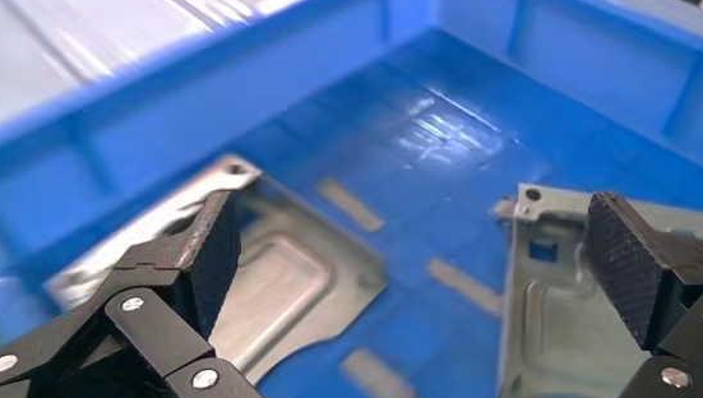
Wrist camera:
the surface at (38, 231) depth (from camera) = 0.29 metres
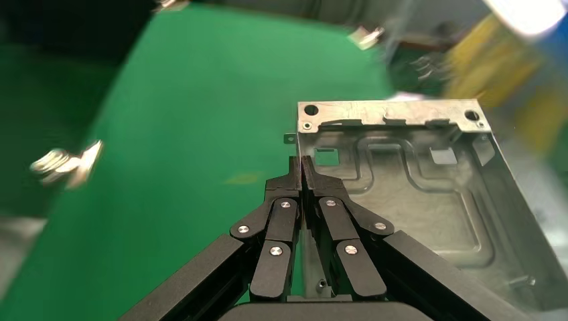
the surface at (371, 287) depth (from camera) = 0.08 metres
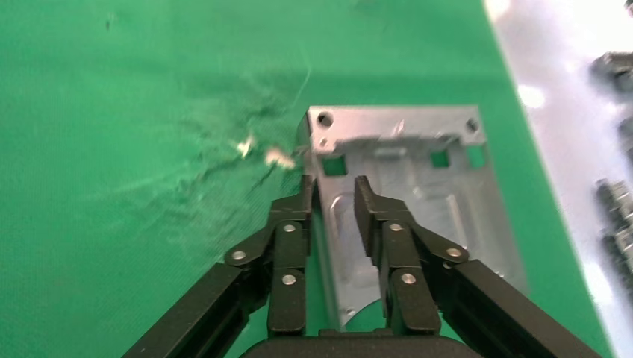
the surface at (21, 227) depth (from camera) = 0.13 metres
